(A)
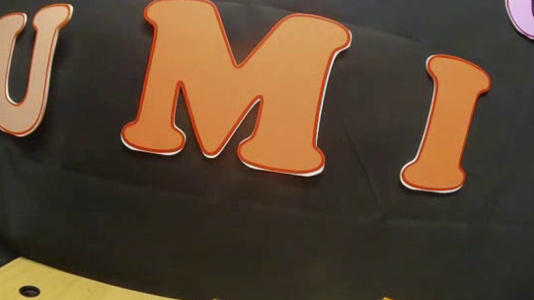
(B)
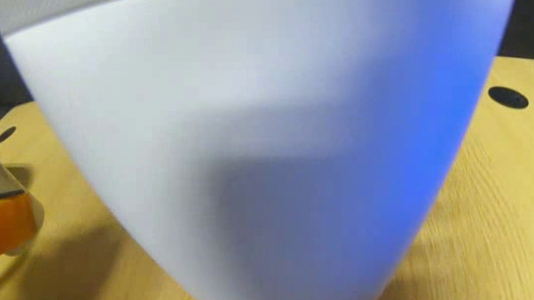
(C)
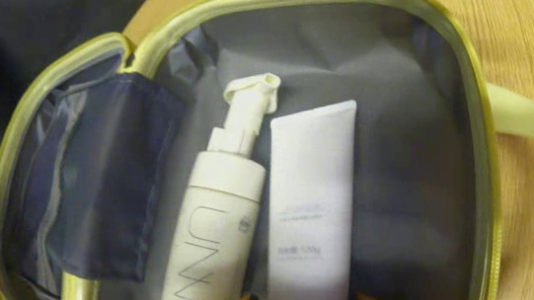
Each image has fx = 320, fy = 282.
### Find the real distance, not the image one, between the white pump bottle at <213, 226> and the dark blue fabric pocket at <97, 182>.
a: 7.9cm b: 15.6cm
a

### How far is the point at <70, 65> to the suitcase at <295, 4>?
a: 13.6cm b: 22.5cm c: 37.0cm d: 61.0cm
b

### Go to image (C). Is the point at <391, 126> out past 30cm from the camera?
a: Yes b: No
b

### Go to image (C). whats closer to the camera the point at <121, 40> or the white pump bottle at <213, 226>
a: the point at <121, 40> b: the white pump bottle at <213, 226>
b

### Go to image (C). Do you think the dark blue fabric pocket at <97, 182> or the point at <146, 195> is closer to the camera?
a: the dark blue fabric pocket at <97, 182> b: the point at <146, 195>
a

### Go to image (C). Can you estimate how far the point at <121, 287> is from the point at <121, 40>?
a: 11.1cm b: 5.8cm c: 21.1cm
c

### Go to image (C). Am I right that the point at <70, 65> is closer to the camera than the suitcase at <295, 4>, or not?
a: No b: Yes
a

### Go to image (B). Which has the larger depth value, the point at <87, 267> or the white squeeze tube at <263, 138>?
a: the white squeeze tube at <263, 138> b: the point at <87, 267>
b

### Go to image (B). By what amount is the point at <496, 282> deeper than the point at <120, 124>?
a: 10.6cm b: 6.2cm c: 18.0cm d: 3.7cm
a

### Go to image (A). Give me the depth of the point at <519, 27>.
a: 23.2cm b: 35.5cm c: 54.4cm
c

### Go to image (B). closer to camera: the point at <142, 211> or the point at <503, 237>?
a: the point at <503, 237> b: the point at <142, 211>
b

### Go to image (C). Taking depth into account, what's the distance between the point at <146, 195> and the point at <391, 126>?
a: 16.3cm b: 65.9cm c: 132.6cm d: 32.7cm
a

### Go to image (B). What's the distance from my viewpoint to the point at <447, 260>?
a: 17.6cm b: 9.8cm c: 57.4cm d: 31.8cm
a

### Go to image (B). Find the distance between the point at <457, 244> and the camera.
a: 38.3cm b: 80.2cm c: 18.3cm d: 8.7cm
c

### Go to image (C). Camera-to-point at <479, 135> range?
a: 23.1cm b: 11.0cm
b

